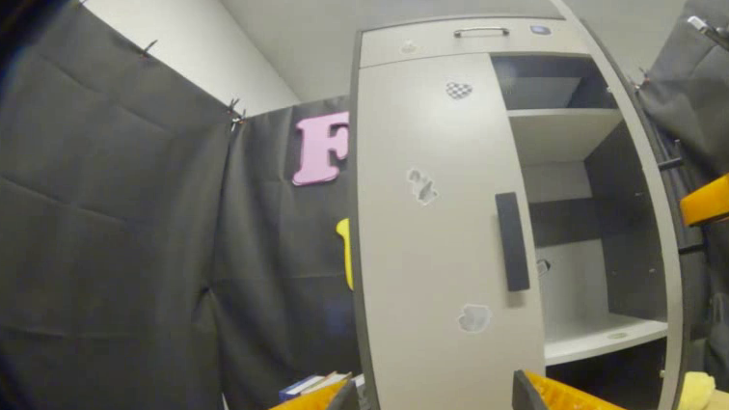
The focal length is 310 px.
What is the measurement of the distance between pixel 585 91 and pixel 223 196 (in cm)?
132.1

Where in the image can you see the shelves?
[603, 331]

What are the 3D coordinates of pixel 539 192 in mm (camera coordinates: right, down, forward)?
(439, -43, 691)

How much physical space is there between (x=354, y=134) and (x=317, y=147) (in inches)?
27.58

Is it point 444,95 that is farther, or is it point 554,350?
point 444,95

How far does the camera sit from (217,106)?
1270 millimetres

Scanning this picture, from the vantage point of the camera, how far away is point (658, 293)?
0.347 metres

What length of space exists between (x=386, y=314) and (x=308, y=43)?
2.459 m

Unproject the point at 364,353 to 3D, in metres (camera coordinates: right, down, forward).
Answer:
(-0.009, 0.265, 0.439)

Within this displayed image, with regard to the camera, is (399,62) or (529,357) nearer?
(529,357)

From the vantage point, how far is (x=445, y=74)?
0.541 m

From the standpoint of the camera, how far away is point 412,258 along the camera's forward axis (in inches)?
17.92

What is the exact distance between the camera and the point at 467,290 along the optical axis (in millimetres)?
415

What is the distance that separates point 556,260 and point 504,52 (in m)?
0.567

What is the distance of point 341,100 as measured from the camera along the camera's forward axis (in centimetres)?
133.1

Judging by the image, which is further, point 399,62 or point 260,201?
point 260,201

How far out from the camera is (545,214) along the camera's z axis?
0.673m

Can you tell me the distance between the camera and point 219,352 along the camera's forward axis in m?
1.006

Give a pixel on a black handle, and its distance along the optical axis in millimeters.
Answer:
[512,240], 381 millimeters
